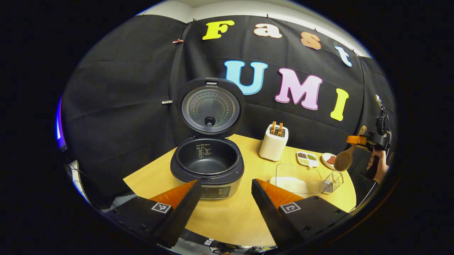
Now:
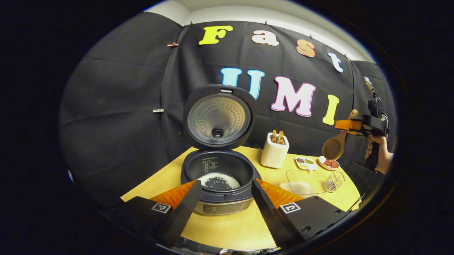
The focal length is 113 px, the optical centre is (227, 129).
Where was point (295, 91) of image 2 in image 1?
[301, 83]
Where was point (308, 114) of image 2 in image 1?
[315, 107]
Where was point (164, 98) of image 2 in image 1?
[172, 91]
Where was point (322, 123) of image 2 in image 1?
[329, 118]
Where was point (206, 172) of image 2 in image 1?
[200, 158]
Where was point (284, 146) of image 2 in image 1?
[282, 138]
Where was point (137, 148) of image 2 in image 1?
[146, 137]
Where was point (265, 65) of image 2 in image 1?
[269, 57]
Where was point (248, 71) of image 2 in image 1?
[251, 63]
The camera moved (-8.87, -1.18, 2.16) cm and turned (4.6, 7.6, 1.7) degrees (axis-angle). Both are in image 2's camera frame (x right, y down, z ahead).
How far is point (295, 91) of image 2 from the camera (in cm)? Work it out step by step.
In image 1: (301, 83)
Lens distortion: too large to triangulate
Estimated depth ~ 71.1 cm
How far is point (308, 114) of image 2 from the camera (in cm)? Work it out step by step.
In image 1: (315, 107)
Lens distortion: too large to triangulate
Estimated depth ~ 72.7 cm
